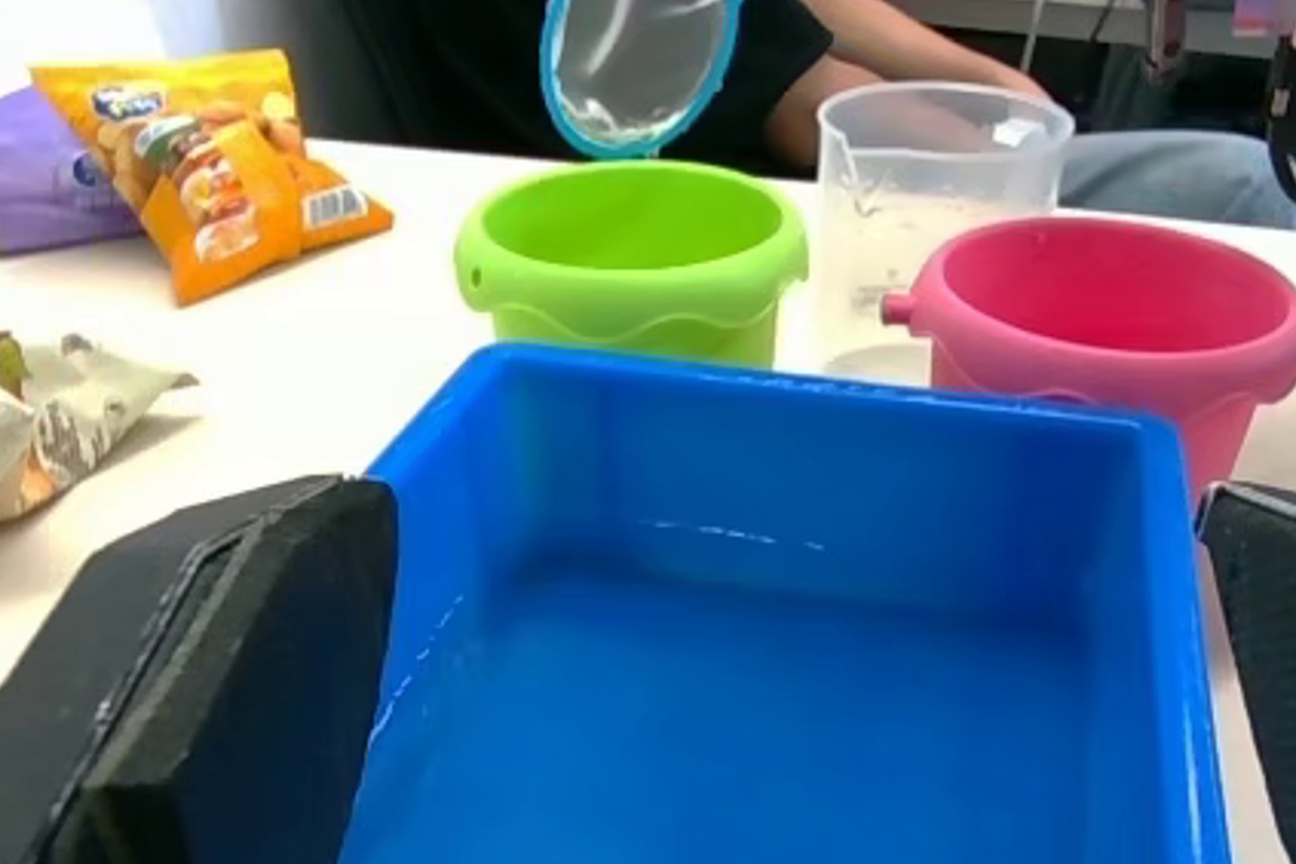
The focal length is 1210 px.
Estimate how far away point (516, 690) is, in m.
0.31
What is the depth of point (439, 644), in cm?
31.4
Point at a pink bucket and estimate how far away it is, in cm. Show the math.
Pixel: (997, 283)
Opposite edges: (935, 253), (1279, 399)
Size in pixels = √((1279 - 935)² + (399 - 253)²) = 374 px
Physical size ≈ 10.9 cm
Depth = focal length × physical size / size in pixels = 1210 × 10.9 / 374 = 35.3 cm
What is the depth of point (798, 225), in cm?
38.3
